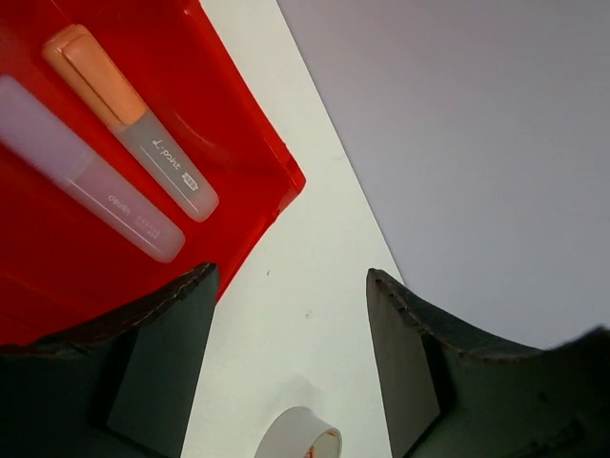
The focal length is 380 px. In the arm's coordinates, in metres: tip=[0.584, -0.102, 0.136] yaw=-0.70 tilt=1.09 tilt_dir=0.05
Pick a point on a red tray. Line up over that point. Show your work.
Red tray: at (69, 269)
Going straight down, the gripper lands at: (150, 238)
Error right in the picture ≈ -0.037 m
Error up in the picture ≈ -0.012 m
Picture right, in the arm's axes = (cos(yaw), sin(yaw)) = (cos(-0.70), sin(-0.70)) = (0.765, -0.644)
Picture up, in the arm's axes = (-sin(yaw), cos(yaw)) = (0.644, 0.765)
Move = error right × picture right + error up × picture up = -0.037 × (0.765, -0.644) + (-0.012) × (0.644, 0.765) = (-0.036, 0.015) m
Goal = tip + move = (0.584, -0.102) + (-0.036, 0.015) = (0.548, -0.087) m
Distance to move = √((-0.036)² + 0.015²) = 0.039 m
Already lined up (within 0.02 m)? 0.039 ≥ 0.02, so no
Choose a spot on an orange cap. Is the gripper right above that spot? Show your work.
Orange cap: at (72, 52)
Going straight down, the gripper lands at: (150, 238)
Error right in the picture ≈ -0.031 m
Error up in the picture ≈ 0.089 m
Picture right, in the arm's axes = (cos(yaw), sin(yaw)) = (cos(-0.70), sin(-0.70)) = (0.765, -0.644)
Picture up, in the arm's axes = (-sin(yaw), cos(yaw)) = (0.644, 0.765)
Move = error right × picture right + error up × picture up = -0.031 × (0.765, -0.644) + 0.089 × (0.644, 0.765) = (0.034, 0.088) m
Goal = tip + move = (0.584, -0.102) + (0.034, 0.088) = (0.618, -0.014) m
Distance to move = √(0.034² + 0.088²) = 0.094 m
Lined up (within 0.02 m)? 0.094 ≥ 0.02, so no
